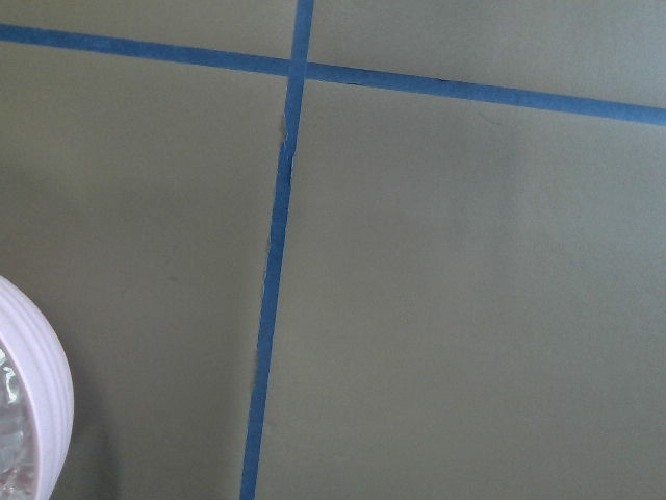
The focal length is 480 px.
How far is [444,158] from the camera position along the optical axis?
0.990 feet

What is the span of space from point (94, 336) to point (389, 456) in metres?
0.21

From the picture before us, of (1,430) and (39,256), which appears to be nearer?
(1,430)

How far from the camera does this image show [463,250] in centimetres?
30.6

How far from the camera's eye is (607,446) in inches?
12.50

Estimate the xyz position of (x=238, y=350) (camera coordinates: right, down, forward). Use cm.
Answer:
(-6.2, 6.6, 31.0)

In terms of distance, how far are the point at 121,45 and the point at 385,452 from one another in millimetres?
307

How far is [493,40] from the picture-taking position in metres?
0.30

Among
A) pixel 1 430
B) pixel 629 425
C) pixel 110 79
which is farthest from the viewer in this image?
pixel 629 425

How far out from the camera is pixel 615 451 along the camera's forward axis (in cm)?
31.8

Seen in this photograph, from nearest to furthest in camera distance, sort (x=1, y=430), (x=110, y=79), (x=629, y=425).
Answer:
(x=1, y=430)
(x=110, y=79)
(x=629, y=425)

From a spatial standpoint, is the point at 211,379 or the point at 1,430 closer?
the point at 1,430

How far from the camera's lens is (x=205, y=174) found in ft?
0.99

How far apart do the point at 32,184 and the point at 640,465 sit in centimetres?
43.4

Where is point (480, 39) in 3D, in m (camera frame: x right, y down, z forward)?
(0.090, -0.129, 0.296)

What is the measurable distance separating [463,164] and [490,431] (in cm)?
17.5

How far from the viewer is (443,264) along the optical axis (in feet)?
1.01

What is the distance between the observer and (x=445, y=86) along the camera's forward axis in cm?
29.8

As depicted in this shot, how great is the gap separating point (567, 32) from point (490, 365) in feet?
0.70

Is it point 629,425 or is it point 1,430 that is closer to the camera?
point 1,430

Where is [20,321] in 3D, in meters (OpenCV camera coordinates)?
(-0.154, 0.036, 0.236)

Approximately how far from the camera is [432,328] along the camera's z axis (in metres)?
0.31

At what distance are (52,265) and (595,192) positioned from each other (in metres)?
0.35
